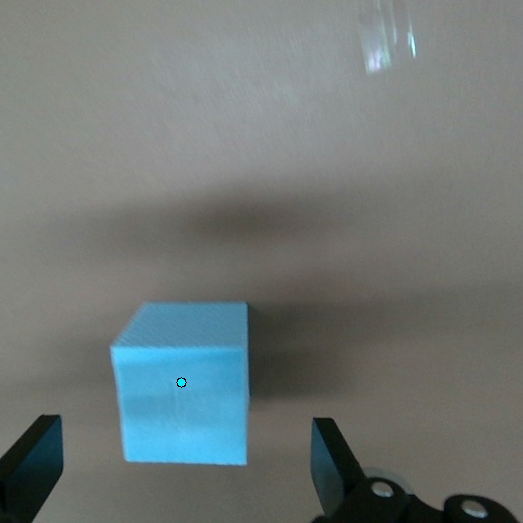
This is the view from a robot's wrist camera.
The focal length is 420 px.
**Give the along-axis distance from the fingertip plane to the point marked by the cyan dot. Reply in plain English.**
Close to 0.9 in.

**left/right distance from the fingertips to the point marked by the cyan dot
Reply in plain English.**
That's 0.2 in to the left.

